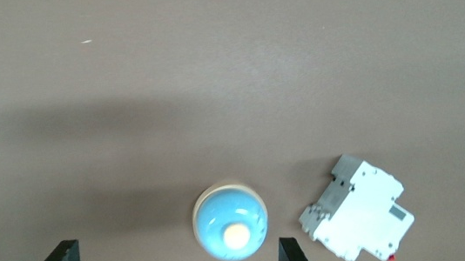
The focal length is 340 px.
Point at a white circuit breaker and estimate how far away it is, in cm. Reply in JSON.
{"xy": [357, 210], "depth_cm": 27.1}
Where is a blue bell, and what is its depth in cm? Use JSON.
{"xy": [232, 223], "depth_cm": 26.1}
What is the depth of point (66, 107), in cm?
28.3
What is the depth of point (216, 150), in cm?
29.5
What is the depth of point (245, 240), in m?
0.259
